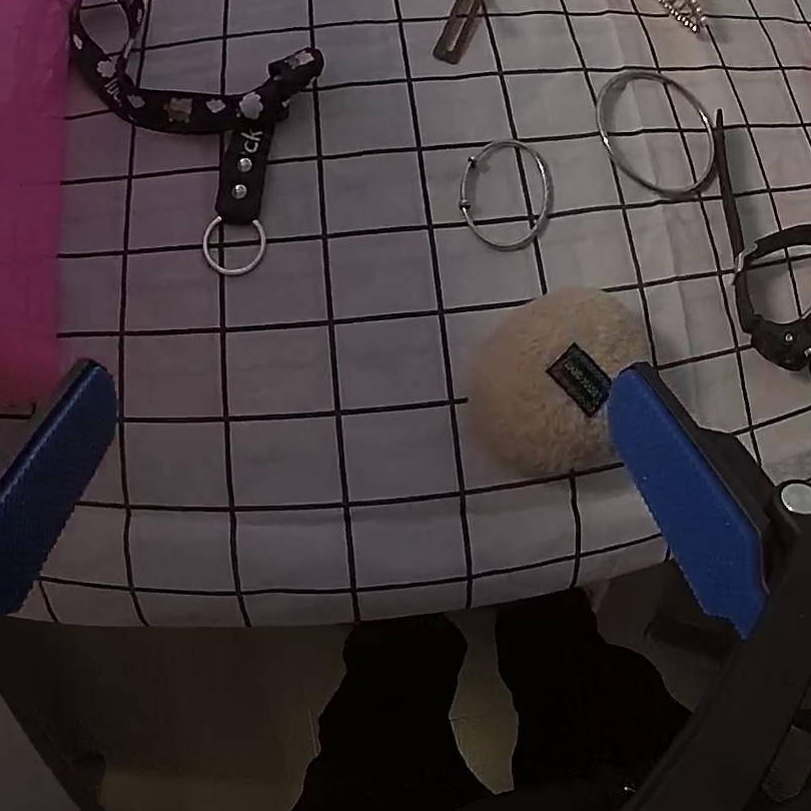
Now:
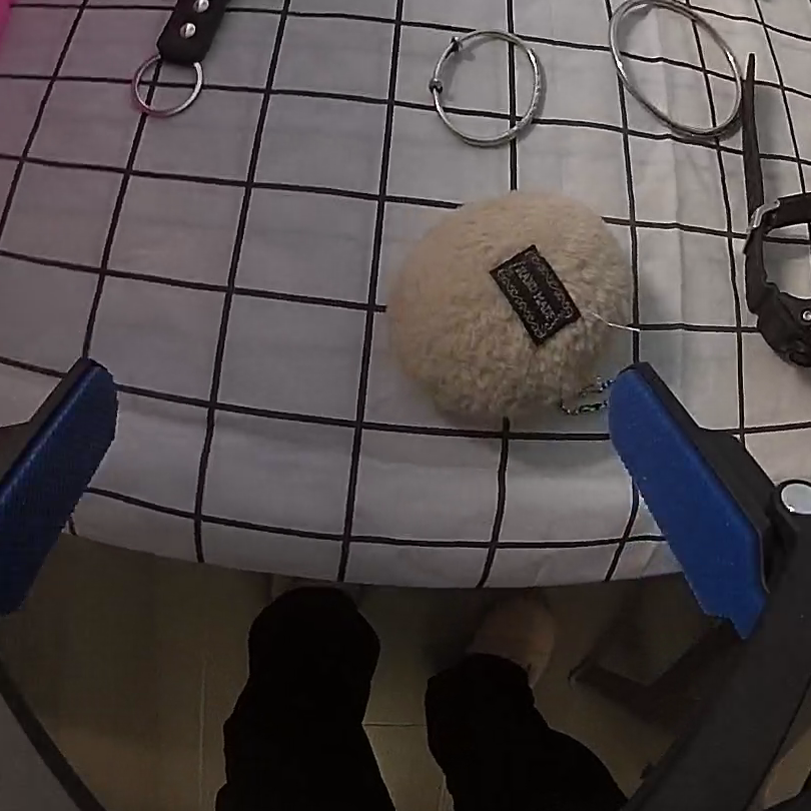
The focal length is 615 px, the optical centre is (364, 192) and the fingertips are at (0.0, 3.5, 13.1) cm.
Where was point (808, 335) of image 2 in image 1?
[792, 351]
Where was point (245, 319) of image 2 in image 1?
[356, 433]
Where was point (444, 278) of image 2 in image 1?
[511, 380]
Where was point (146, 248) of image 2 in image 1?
[258, 392]
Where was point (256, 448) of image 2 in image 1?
[386, 528]
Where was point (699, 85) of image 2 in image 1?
[677, 146]
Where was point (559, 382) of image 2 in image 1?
[609, 437]
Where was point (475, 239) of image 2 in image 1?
[529, 346]
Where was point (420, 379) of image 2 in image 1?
[506, 458]
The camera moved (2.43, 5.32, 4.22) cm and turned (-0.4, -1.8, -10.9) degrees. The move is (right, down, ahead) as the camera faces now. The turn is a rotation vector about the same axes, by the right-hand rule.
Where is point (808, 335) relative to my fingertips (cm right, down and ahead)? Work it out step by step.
Same point in image 1: (792, 351)
Lens distortion: too large to triangulate
Estimated depth ≈ 16.5 cm
Right of the camera ≈ 15.1 cm
Down from the camera ≈ 4.9 cm
From the fingertips = (right, down, depth) - fingertips = (15.1, 4.9, 16.5) - (0.0, 3.5, 13.1) = (15.1, 1.4, 3.4) cm
Between the fingers? no
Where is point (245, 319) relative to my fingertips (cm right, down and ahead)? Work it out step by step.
Same point in image 1: (356, 433)
Lens distortion: too large to triangulate
Estimated depth ≈ 19.5 cm
Right of the camera ≈ -3.9 cm
Down from the camera ≈ 4.2 cm
From the fingertips = (right, down, depth) - fingertips = (-3.9, 4.2, 19.5) - (0.0, 3.5, 13.1) = (-3.9, 0.7, 6.4) cm
Between the fingers? no
